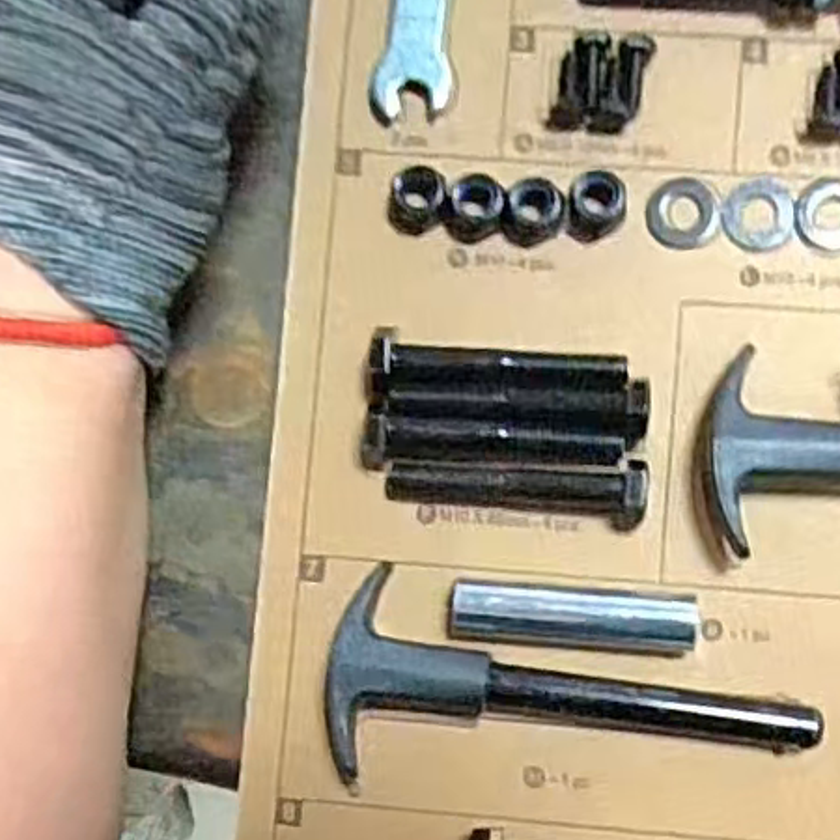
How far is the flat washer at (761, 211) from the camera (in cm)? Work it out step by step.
Endpoints: (757, 179), (757, 253)
Actual span ≈ 2.1 cm
Apparent span = 253 - 179 = 74 px
Focal length ≈ 1040 px
Distance from the camera = focal length · actual span / apparent span = 1040 · 2.1 / 74 = 29.5 cm
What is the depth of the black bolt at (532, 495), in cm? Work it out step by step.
Endpoints: (386, 495), (648, 495)
Actual span ≈ 7.1 cm
Apparent span = 648 - 386 = 262 px
Distance from the camera = focal length · actual span / apparent span = 1040 · 7.1 / 262 = 28.2 cm
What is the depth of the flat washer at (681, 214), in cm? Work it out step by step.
Endpoints: (680, 177), (681, 250)
Actual span ≈ 2.0 cm
Apparent span = √((681 - 680)² + (250 - 177)²) = 73 px
Distance from the camera = focal length · actual span / apparent span = 1040 · 2.0 / 73 = 28.5 cm
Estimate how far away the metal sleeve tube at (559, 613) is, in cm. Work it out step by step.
Endpoints: (448, 607), (699, 627)
Actual span ≈ 6.9 cm
Apparent span = √((699 - 448)² + (627 - 607)²) = 252 px
Distance from the camera = focal length · actual span / apparent span = 1040 · 6.9 / 252 = 28.5 cm
